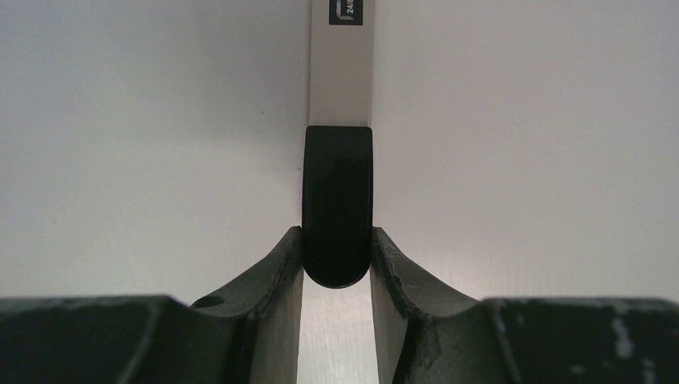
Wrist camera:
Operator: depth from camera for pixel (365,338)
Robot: 8.9 inches
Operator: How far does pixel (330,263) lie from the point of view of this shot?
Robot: 5.2 inches
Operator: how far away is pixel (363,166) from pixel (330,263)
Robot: 1.6 inches
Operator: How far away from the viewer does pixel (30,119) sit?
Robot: 6.6 inches
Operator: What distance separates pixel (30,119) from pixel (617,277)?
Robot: 14.3 inches
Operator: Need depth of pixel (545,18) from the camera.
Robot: 7.2 inches
